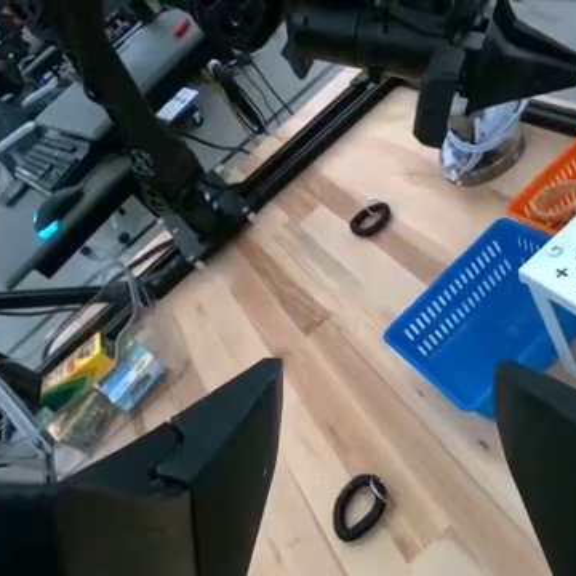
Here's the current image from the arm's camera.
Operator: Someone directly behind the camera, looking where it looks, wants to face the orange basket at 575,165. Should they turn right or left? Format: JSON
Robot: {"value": "right"}
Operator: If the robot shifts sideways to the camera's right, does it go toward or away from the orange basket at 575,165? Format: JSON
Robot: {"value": "toward"}
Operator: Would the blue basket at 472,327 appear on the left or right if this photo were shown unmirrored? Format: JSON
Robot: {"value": "right"}
